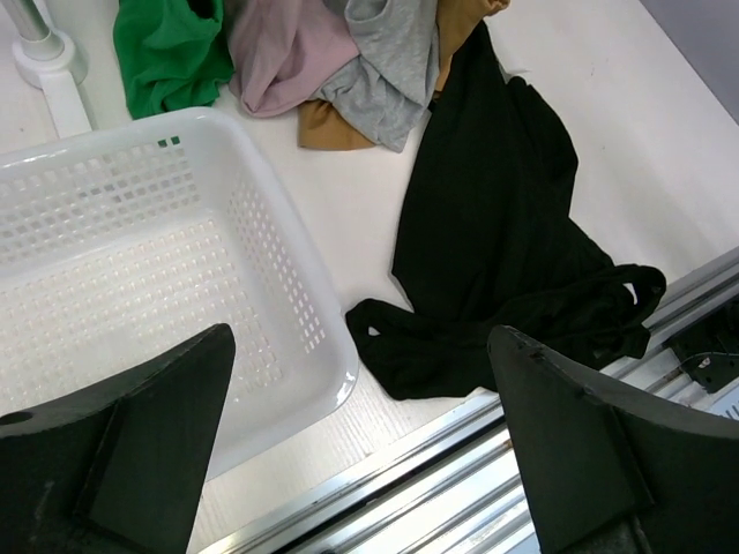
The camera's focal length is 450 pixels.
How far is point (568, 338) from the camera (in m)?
0.431
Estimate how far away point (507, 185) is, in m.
0.491
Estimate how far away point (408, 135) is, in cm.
51.1
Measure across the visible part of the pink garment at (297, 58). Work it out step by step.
Actual size ≈ 13.0 cm
Edges: (232, 58), (352, 58)
Size in pixels = 352 - 232 = 120 px
